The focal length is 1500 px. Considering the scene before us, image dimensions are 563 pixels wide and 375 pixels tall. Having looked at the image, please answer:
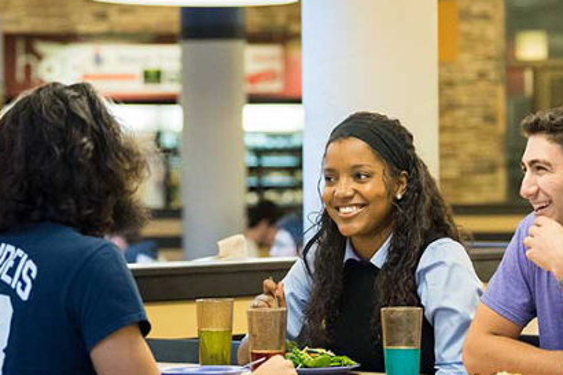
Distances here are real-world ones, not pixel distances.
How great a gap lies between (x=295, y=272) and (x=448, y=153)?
10397mm

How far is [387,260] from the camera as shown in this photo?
349cm

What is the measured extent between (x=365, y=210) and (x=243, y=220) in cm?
717

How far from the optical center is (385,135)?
359 cm

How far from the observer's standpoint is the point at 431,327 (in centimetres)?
344

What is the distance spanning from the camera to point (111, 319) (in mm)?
2396

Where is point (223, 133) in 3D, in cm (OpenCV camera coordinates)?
(-41, -38, 1053)

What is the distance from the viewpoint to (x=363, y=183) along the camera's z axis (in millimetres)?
3525

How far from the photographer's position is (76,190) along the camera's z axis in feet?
8.34

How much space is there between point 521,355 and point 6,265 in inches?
44.1

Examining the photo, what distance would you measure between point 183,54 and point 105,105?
811 cm

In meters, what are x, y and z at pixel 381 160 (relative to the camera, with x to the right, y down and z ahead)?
(0.23, -0.06, 3.55)

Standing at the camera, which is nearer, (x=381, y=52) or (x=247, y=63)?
(x=381, y=52)

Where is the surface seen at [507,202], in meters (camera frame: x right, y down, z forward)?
(1.94, 0.13, 13.01)

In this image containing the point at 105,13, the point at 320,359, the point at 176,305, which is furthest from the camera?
the point at 105,13

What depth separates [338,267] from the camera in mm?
3597

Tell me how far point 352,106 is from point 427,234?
1954mm

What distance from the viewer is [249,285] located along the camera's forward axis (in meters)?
5.47

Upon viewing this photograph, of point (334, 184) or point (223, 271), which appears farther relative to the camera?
point (223, 271)

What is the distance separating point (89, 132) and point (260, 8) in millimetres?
11442

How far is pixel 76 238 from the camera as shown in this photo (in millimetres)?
2482

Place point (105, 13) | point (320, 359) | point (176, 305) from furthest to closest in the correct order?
point (105, 13) → point (176, 305) → point (320, 359)

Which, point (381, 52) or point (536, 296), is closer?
point (536, 296)
